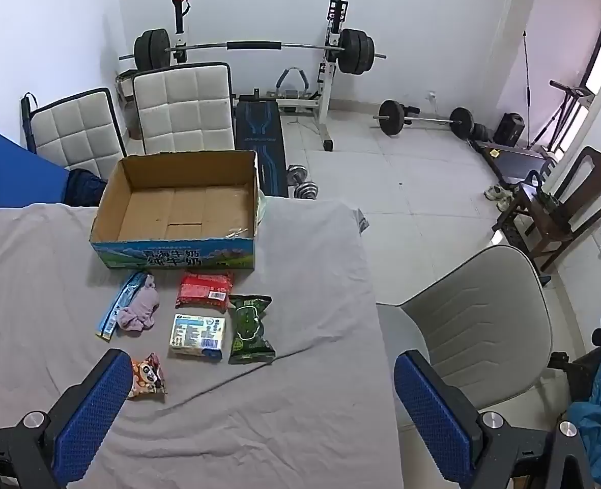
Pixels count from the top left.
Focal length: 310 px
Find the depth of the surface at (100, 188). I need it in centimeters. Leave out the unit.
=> 104.8
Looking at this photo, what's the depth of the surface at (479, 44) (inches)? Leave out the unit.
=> 75.6
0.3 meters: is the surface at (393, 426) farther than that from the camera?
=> Yes.
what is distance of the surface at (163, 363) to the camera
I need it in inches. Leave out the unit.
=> 19.3
